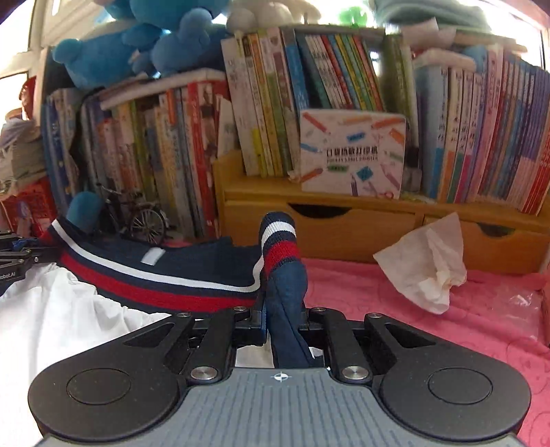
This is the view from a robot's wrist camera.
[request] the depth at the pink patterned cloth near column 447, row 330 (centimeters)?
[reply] about 20.8 centimeters
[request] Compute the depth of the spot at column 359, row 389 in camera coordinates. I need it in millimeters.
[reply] about 51 millimeters
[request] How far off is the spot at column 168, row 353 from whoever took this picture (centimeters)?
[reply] about 6.3 centimeters
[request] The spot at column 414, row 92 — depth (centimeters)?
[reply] about 24.7 centimeters
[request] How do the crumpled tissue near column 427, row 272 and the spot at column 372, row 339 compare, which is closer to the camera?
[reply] the spot at column 372, row 339
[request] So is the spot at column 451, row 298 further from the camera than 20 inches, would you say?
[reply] nope
